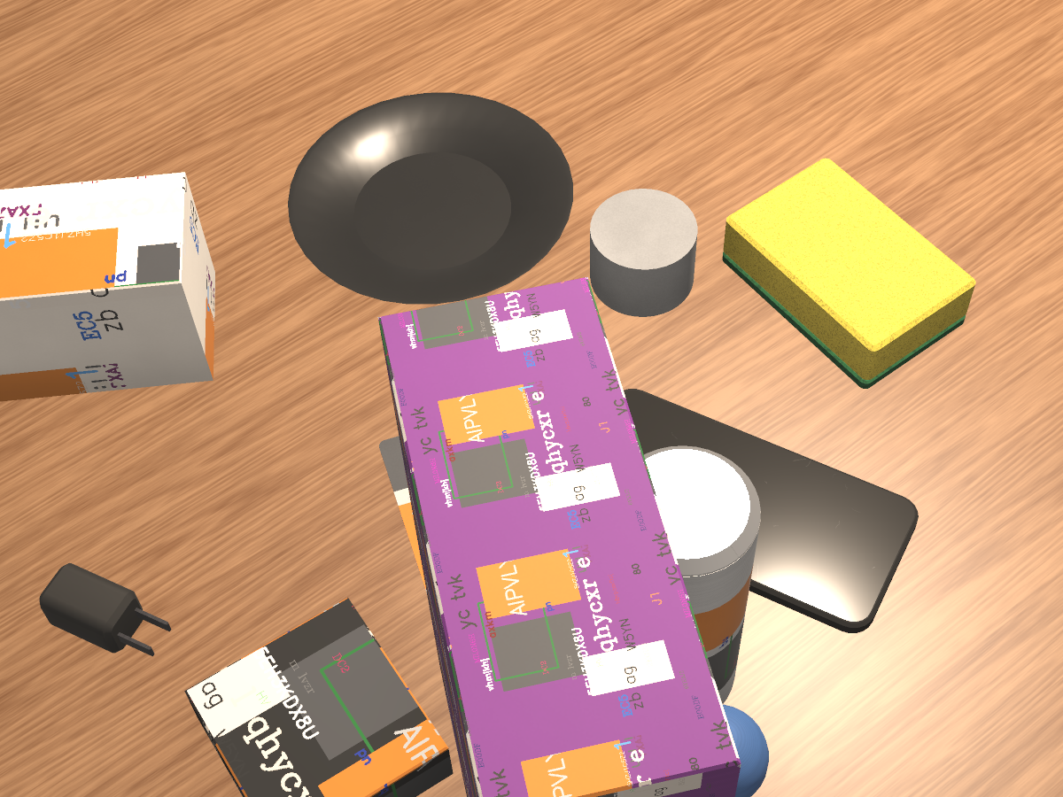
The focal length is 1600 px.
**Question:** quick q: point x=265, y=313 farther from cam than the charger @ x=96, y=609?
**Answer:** yep

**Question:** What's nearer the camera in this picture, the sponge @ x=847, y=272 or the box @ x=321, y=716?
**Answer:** The nearer one is the box.

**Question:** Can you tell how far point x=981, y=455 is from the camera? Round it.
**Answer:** The depth is 72 centimeters.

